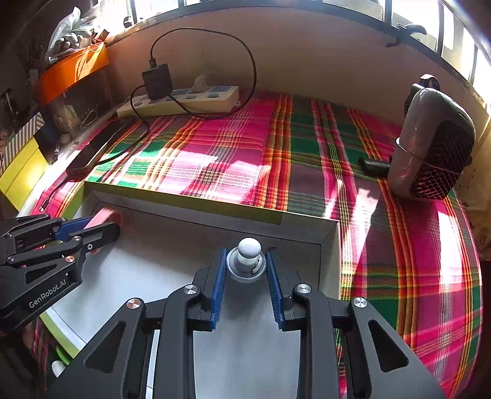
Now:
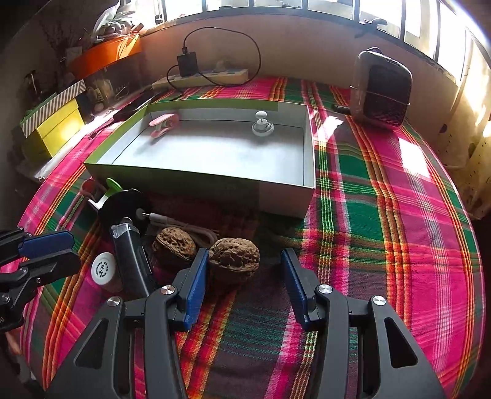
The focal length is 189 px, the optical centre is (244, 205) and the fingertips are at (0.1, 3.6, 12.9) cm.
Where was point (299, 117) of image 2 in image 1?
[316, 232]
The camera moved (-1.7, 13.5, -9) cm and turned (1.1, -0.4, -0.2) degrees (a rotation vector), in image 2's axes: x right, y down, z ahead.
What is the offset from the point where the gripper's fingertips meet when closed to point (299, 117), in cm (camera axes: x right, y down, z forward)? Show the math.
Match in image 1: (316, 232)
Lens distortion: too large to triangulate
Estimated depth ≈ 21.5 cm
Right of the camera ≈ 7.0 cm
Down from the camera ≈ -11.3 cm
Offset = (right, down, depth) - fingertips = (7.0, -11.3, 21.5) - (0.1, 3.6, 12.9) = (6.9, -14.9, 8.6) cm
Would closing now pinch that exact spot? no
